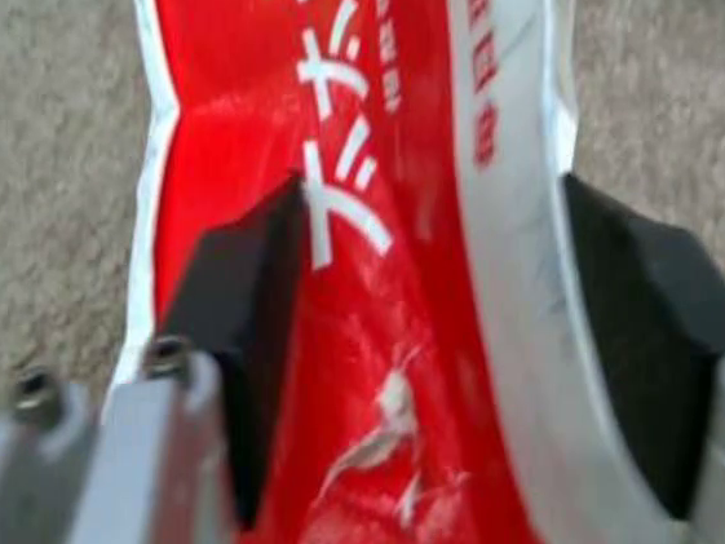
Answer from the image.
Q1. Let me know the depth of pixel x=685, y=287.
A1. ~89 mm

Q2. How much distance separates the camera from pixel x=153, y=34?
A2. ~143 mm

Q3. Guess how far pixel x=75, y=164 is from the lens.
A3. ~142 mm

Q4. Can you tell how far pixel x=197, y=456 is from the camera?
A4. ~77 mm

Q5. What is the depth value of pixel x=141, y=275?
A5. ~134 mm

